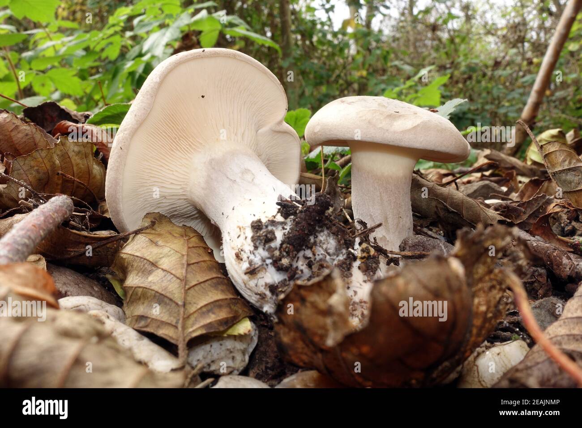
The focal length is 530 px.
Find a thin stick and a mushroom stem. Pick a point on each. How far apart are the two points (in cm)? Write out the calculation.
Thin stick: pixel (106, 242), depth ≈ 25.6 cm
Mushroom stem: pixel (236, 212), depth ≈ 26.4 cm
Difference across the image ≈ 6.4 cm
Depth difference = 26.4 - 25.6 = 0.8 cm
Total distance = √(difference across the image² + depth difference²) = √(6.4² + 0.8²) = 6.4 cm
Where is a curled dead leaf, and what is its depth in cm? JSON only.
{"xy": [176, 284], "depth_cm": 22.5}
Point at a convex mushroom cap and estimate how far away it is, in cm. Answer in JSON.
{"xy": [205, 150], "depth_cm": 29.0}
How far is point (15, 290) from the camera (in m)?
0.166
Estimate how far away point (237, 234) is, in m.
0.257
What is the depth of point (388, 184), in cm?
30.1
